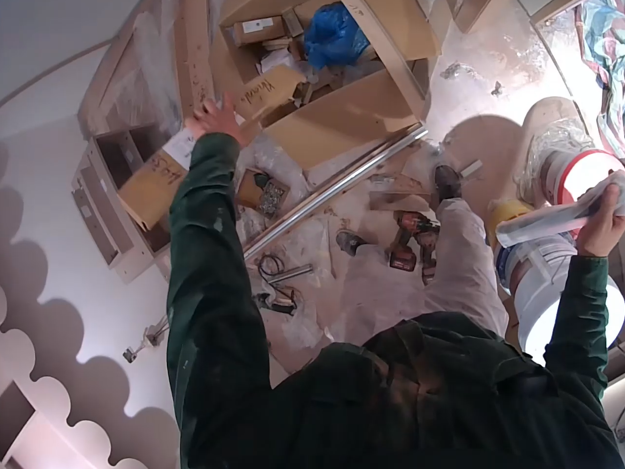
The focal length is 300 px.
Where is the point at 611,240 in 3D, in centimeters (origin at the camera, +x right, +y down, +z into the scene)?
(39.2, 0.2, 25.1)

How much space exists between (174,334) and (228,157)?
0.254 meters

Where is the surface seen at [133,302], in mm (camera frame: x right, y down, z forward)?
(-856, 296, 1206)

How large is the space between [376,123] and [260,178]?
597 mm

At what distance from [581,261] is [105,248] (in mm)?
1506

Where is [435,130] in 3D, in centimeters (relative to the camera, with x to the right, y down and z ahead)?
(45.0, -40.0, 101.9)

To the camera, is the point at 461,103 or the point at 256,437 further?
the point at 461,103

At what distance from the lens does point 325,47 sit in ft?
2.878

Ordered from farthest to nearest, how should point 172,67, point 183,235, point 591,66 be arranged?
point 172,67, point 591,66, point 183,235

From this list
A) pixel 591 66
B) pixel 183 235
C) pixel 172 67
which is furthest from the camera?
pixel 172 67

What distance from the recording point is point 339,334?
614mm

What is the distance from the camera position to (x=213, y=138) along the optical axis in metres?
0.434

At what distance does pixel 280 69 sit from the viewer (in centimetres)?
59.6

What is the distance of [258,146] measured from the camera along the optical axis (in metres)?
1.261

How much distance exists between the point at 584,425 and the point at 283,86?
717 mm

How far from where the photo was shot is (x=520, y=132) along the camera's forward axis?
90.3 cm

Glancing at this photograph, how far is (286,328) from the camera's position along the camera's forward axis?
5.245ft

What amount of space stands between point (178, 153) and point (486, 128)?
1.047 metres

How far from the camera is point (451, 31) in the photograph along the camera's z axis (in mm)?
837

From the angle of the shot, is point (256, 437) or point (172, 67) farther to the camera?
point (172, 67)

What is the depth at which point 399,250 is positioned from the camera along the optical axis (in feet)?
4.051

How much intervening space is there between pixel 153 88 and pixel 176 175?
1.187 m
